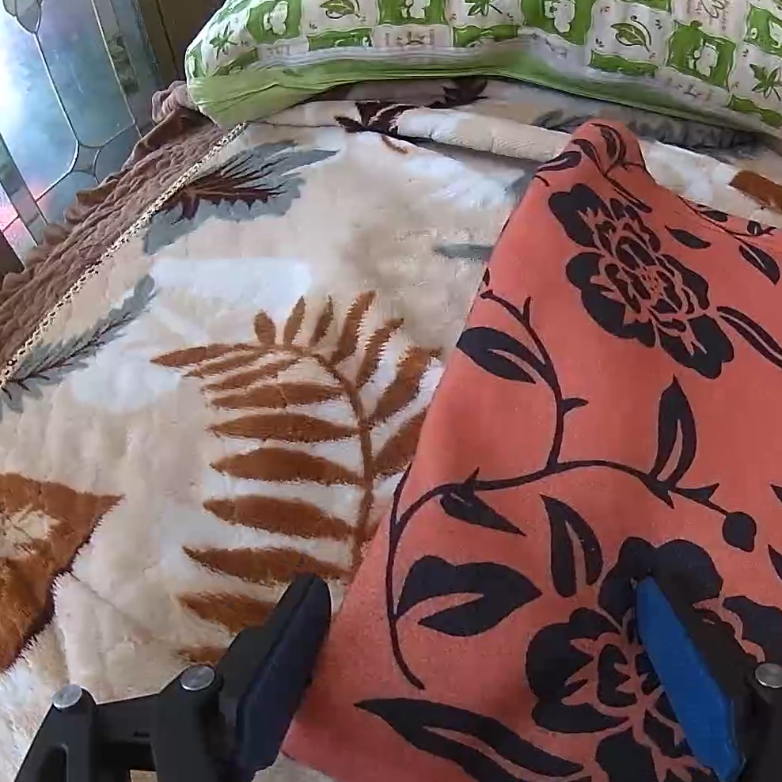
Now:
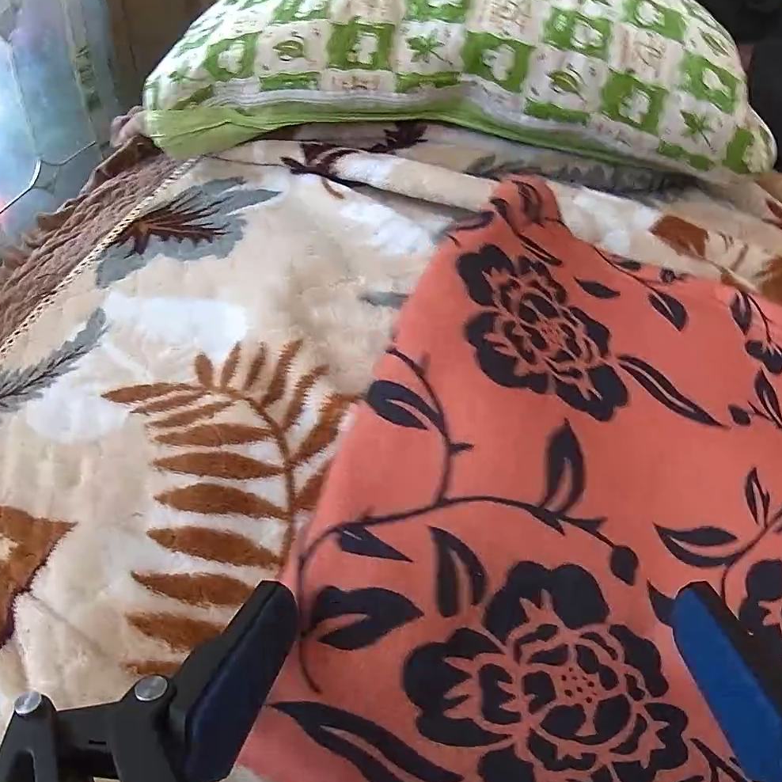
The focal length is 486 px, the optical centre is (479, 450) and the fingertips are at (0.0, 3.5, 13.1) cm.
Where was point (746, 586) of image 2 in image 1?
out of view
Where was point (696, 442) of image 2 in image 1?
out of view
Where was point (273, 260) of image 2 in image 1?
[335, 217]
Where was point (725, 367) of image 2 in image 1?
out of view
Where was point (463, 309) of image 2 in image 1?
[563, 250]
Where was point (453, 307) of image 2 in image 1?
[552, 247]
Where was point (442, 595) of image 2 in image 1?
[558, 572]
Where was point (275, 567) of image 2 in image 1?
[351, 539]
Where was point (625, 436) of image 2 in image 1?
[734, 393]
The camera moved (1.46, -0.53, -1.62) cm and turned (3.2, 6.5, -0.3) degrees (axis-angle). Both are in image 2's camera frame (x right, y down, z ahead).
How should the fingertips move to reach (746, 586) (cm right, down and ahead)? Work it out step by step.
In image 1: out of view, so can't triangulate
Depth ≈ 13.9 cm
Right of the camera ≈ 8.9 cm
Down from the camera ≈ 4.5 cm
From the fingertips = (right, down, depth) - fingertips = (8.9, 4.5, 13.9) - (0.0, 3.5, 13.1) = (8.9, 1.0, 0.8) cm
Between the fingers? no
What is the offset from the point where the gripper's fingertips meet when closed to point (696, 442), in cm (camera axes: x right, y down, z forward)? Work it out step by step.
In image 1: out of view, so can't triangulate
Depth ≈ 16.9 cm
Right of the camera ≈ 8.1 cm
Down from the camera ≈ -0.3 cm
From the fingertips = (right, down, depth) - fingertips = (8.1, -0.3, 16.9) - (0.0, 3.5, 13.1) = (8.1, -3.8, 3.8) cm
Between the fingers? no
